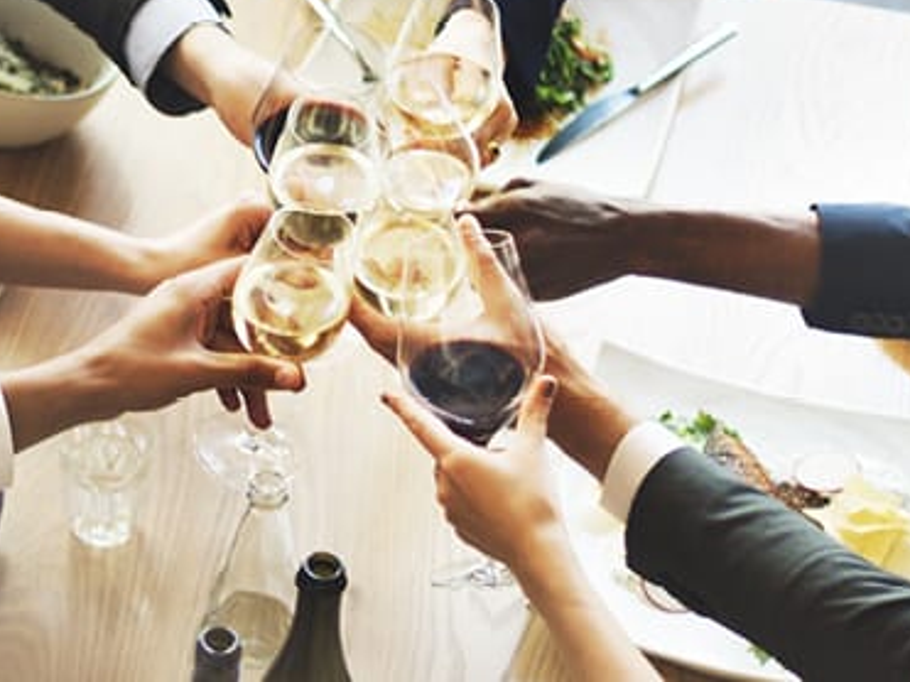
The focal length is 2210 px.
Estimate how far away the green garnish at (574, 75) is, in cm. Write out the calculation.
Edges: (567, 13), (567, 117)
Real span parallel to the image plane ≈ 10.7 cm
Span in pixels = 117 − 13 = 104 px
Distance from the camera = focal length × real span ÷ span in pixels = 2210 × 10.7 ÷ 104 = 227.4 cm
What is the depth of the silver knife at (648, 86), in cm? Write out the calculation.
Edges: (533, 161), (730, 25)
Real span parallel to the image plane ≈ 24.3 cm
Span in pixels = √((730 − 533)² + (161 − 25)²) = 239 px
Distance from the camera = focal length × real span ÷ span in pixels = 2210 × 24.3 ÷ 239 = 224.7 cm
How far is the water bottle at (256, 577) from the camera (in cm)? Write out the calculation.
Edges: (292, 478), (236, 681)
Real span parallel to the image plane ≈ 17.3 cm
Span in pixels = √((292 − 236)² + (681 − 478)²) = 211 px
Distance from the camera = focal length × real span ÷ span in pixels = 2210 × 17.3 ÷ 211 = 181.2 cm
